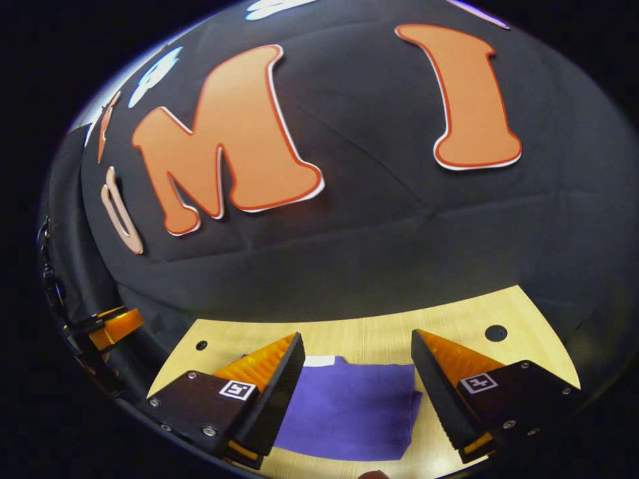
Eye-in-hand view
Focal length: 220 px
Find out if the spot at pixel <451, 394> is farther than 4.2 cm from the camera

Yes.

checking depth order, the spot at pixel <344, 337> or the white tag near <319, 361> nearer the camera?

The white tag near <319, 361>.

Need depth of the spot at pixel <365, 114> from the camera.

Approx. 22.1 cm.

So which is further, the table near <361, 336> or the spot at pixel <197, 375>?

The table near <361, 336>.

distance camera the spot at pixel <307, 401>

Approx. 30.2 cm.

distance camera the spot at pixel <345, 122>

Approx. 23.2 cm.

What depth would a depth sensor at the camera report for the spot at pixel <232, 220>?

Approx. 35.2 cm.

